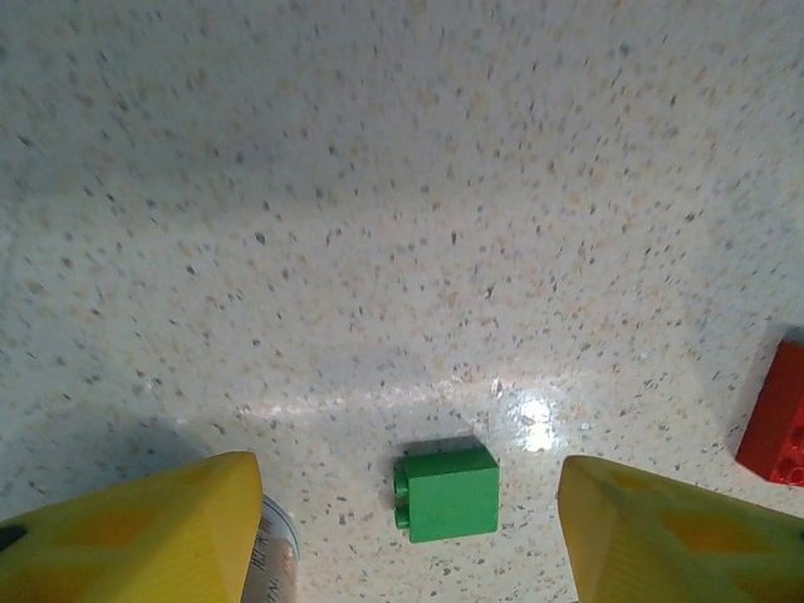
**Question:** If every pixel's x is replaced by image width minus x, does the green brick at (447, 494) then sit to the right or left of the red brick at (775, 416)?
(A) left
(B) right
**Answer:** B

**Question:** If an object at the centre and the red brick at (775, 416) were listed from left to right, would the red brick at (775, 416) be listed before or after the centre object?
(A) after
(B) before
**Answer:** A

